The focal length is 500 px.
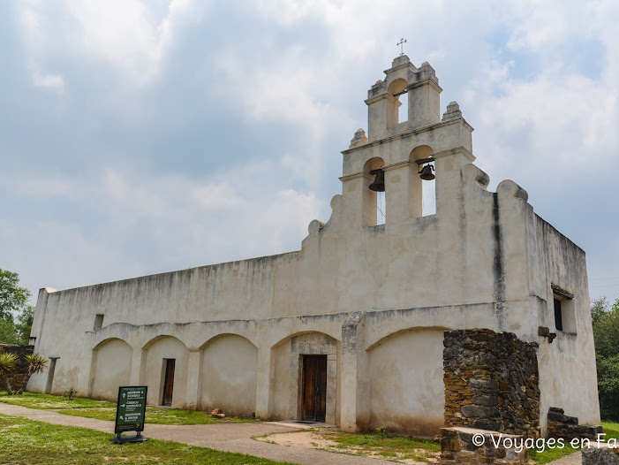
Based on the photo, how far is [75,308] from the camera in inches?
887

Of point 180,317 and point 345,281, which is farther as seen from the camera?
point 180,317

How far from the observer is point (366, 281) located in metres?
13.2

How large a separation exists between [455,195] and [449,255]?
1479 mm

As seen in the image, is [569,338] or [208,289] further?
[208,289]

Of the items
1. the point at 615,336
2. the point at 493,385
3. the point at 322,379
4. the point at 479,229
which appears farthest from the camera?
the point at 615,336

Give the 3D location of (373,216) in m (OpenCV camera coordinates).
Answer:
(1.85, -0.47, 14.22)

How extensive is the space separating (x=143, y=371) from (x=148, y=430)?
24.8 feet

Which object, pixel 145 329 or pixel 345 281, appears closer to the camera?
pixel 345 281

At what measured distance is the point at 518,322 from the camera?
10.4 metres

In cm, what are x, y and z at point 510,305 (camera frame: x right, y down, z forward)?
(433, 157, 1061)

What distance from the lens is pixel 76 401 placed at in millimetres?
17846

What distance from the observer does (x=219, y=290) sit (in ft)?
56.4

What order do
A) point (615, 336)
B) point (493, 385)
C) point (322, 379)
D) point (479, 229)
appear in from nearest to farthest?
point (493, 385), point (479, 229), point (322, 379), point (615, 336)

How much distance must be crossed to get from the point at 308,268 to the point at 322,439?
5344mm

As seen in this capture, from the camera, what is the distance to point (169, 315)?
18490mm

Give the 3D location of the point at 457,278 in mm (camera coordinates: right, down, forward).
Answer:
(3490, 1070, 11622)

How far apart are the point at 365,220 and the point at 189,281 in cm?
765

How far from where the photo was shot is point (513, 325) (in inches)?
412

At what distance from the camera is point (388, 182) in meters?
13.5

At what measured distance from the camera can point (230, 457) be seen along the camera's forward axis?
8.13 metres

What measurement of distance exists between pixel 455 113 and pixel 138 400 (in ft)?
32.3

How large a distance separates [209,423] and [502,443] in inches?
320
